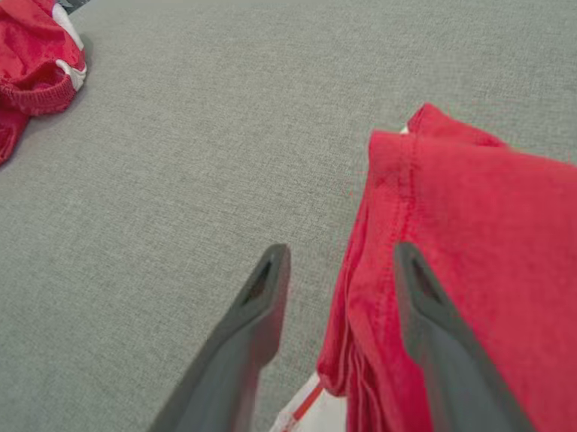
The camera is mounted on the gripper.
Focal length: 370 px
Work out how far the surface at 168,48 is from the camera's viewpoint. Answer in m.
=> 0.356 meters
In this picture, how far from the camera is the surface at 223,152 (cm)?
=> 25.6 centimeters
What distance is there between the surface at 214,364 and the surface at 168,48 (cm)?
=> 35.0 centimeters
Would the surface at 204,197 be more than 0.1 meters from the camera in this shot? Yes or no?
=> Yes
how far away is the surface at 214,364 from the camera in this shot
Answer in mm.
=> 74 millimeters
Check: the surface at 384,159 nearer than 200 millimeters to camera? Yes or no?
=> Yes
